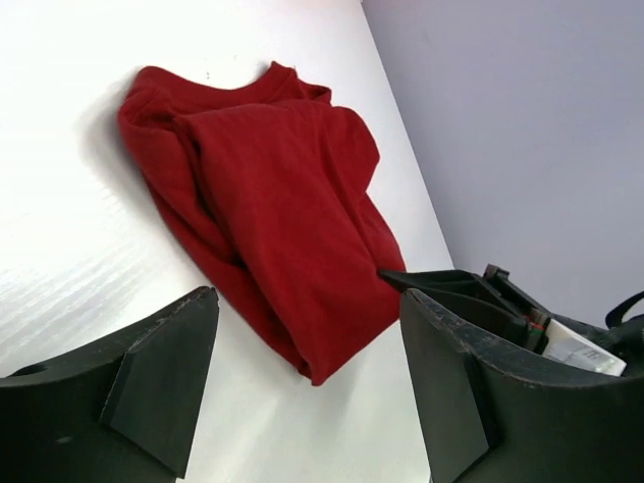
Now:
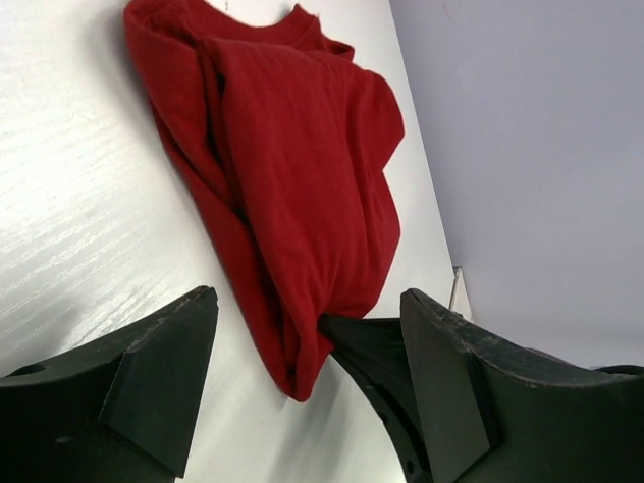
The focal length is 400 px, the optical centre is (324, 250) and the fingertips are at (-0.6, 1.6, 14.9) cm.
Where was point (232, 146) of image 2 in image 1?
[216, 199]
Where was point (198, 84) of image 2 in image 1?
[182, 157]
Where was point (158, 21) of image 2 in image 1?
[146, 115]
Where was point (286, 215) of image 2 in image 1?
[274, 245]
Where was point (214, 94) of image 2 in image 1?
[195, 161]
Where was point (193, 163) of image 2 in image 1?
[189, 223]
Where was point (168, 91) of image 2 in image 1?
[161, 170]
